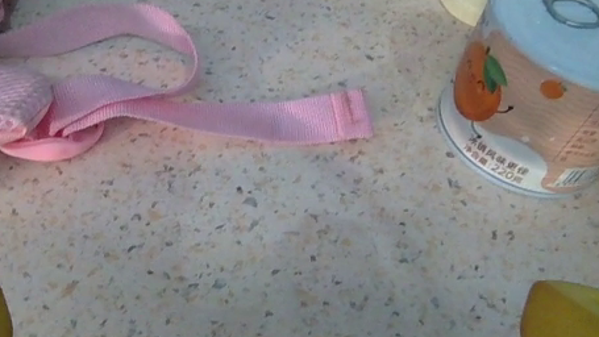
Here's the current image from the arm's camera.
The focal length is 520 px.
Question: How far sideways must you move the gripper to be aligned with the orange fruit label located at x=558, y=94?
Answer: 10.5cm to the right.

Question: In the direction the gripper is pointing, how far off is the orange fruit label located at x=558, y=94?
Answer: ~9.8cm.

